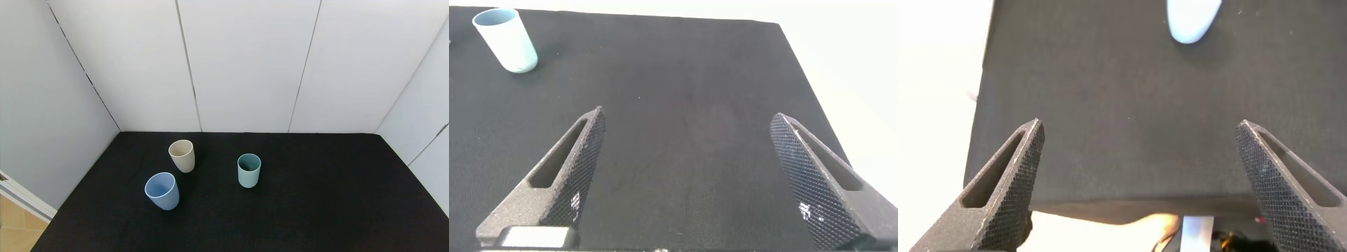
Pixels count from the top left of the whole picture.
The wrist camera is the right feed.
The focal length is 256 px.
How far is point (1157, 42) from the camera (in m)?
0.407
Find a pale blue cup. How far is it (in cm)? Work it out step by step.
Pixel: (1192, 19)
Opposite edges: (1167, 22), (1212, 22)
Span in the image = 1212 − 1167 = 45 px
Physical span ≈ 6.1 cm
Distance = focal length × physical span / span in the image = 256 × 6.1 / 45 = 34.7 cm
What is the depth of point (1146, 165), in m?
0.338
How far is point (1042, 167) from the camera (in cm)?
35.5
